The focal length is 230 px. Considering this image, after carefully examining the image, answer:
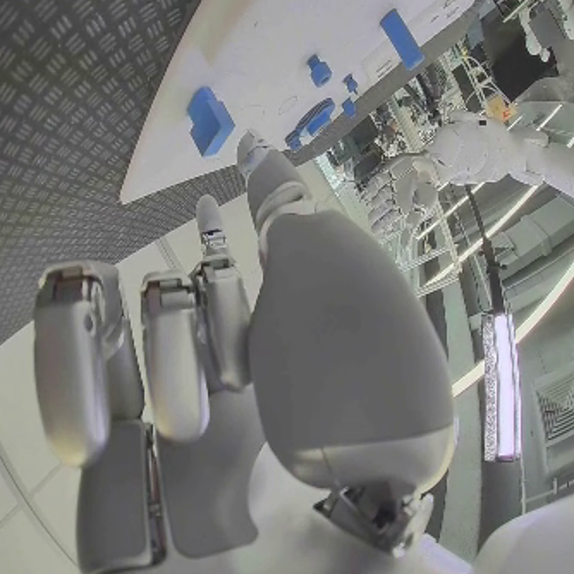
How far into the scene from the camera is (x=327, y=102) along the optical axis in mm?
253

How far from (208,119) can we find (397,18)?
0.473ft

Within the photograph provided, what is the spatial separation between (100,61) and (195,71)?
4.5 cm

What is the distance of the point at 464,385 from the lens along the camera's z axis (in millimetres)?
1408

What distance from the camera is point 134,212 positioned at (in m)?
0.176

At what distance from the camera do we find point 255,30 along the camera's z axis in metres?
0.073

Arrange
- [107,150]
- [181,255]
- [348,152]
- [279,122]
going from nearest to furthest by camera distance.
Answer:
[107,150] < [279,122] < [181,255] < [348,152]

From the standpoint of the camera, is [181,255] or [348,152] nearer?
[181,255]

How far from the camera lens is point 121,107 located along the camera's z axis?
0.077m

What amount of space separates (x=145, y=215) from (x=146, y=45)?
0.164 meters

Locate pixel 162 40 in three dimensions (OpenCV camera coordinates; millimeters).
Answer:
(-50, -79, 63)

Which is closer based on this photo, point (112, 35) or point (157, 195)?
point (112, 35)

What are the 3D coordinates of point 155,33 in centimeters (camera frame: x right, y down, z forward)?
(-5.1, -7.7, 5.8)

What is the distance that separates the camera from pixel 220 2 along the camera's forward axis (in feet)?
0.184

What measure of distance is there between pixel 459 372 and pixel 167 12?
298.7cm

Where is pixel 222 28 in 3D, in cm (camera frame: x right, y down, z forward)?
(-2.4, -8.0, 6.4)

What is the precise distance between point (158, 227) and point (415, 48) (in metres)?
0.299

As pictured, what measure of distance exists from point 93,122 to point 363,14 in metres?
0.159

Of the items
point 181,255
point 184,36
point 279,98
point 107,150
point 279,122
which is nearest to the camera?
point 184,36

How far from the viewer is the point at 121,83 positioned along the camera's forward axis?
0.216 feet

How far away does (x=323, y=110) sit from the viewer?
0.259m

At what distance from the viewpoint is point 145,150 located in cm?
11.1

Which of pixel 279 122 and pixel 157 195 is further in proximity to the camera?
pixel 279 122
